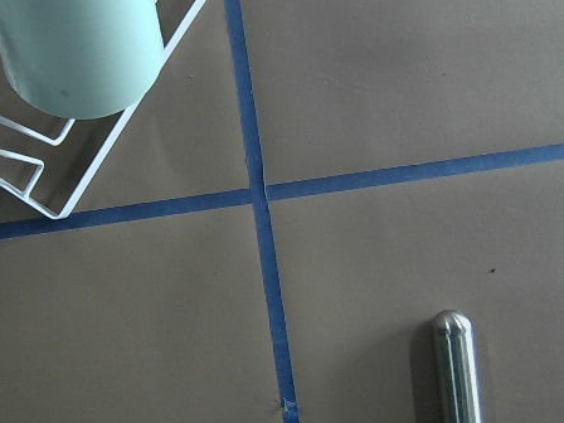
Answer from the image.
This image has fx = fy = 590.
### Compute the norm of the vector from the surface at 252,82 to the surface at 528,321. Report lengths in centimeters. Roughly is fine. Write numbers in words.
twenty-two centimetres

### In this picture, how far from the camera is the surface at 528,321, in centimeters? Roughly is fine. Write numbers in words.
thirty-seven centimetres

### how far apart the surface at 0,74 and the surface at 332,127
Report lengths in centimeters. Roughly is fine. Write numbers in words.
twenty-one centimetres

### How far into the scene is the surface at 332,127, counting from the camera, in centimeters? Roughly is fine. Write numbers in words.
thirty-six centimetres

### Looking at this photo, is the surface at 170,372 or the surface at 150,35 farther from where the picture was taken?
the surface at 170,372

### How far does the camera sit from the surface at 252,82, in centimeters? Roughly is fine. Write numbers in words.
thirty-six centimetres

